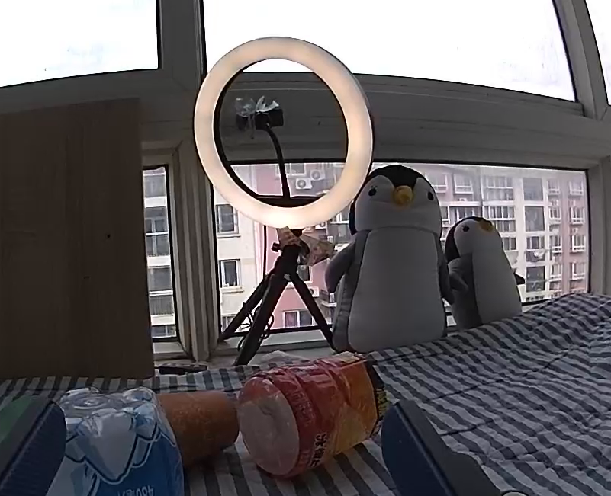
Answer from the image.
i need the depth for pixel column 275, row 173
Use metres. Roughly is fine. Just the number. 0.69
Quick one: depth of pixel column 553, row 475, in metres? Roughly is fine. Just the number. 0.29
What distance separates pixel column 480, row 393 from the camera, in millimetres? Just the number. 475
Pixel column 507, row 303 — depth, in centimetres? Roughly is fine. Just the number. 74
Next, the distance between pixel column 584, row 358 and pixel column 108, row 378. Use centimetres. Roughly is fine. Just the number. 62
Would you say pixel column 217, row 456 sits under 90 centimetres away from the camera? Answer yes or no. yes
